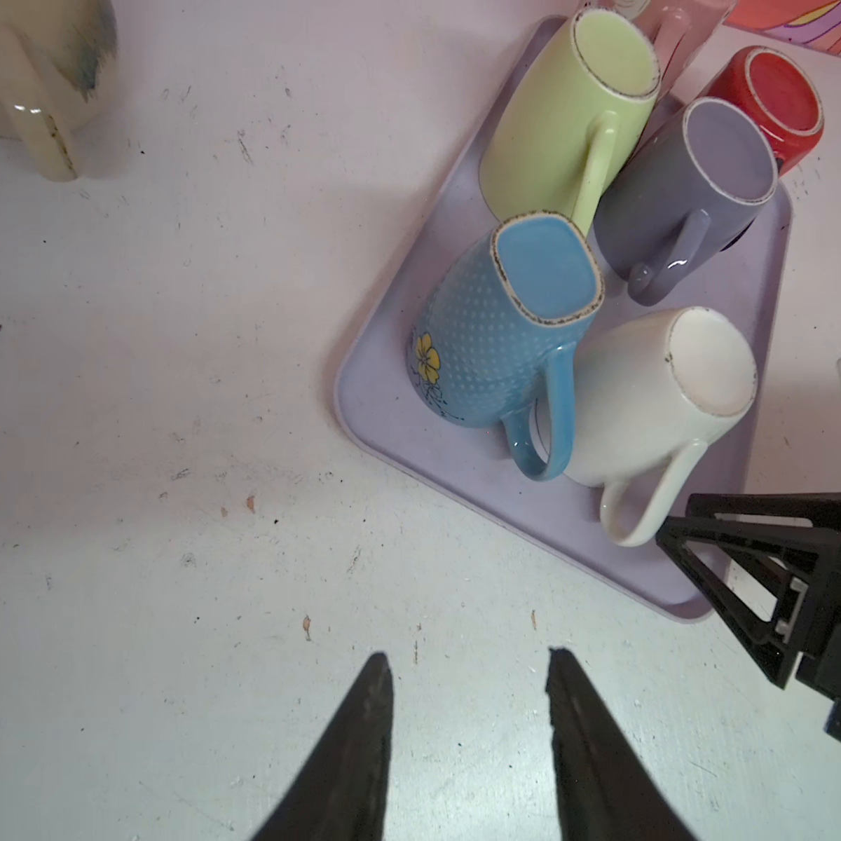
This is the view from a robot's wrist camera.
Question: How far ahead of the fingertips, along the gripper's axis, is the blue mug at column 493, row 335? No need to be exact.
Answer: 13 centimetres

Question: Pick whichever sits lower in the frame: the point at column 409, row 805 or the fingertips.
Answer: the point at column 409, row 805

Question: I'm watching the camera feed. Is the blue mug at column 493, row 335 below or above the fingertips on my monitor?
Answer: above

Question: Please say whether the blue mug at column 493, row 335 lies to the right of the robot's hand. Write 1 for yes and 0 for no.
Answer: 1

